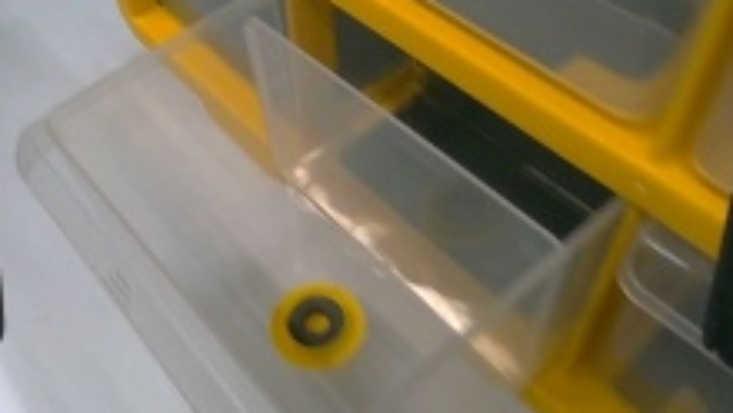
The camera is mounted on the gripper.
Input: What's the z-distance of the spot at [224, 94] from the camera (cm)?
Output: It's 23 cm away.
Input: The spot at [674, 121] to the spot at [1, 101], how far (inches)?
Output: It comes to 12 in.
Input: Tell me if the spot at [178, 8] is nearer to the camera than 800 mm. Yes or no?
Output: Yes.
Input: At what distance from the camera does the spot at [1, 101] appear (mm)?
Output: 336 mm or so.
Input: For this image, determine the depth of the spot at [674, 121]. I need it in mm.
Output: I'd say 143 mm.
